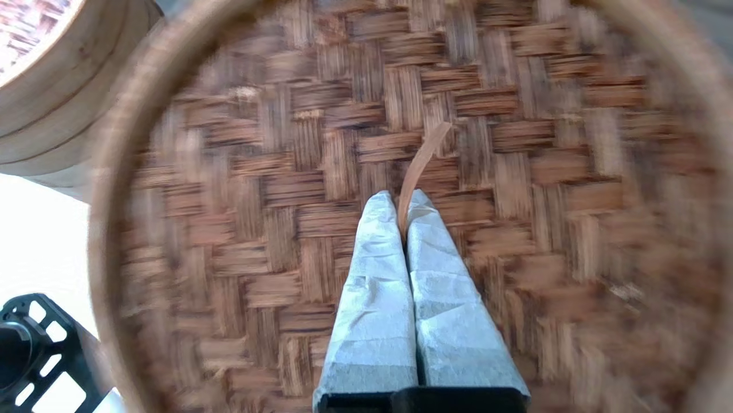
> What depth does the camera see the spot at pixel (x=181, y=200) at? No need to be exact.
About 18 cm
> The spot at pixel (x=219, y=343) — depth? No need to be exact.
About 17 cm
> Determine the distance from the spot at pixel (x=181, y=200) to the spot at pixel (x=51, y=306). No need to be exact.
About 53 cm
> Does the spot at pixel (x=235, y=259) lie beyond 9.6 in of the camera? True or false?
False
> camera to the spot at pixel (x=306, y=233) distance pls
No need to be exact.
About 17 cm
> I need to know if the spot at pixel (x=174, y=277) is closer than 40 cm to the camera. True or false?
True
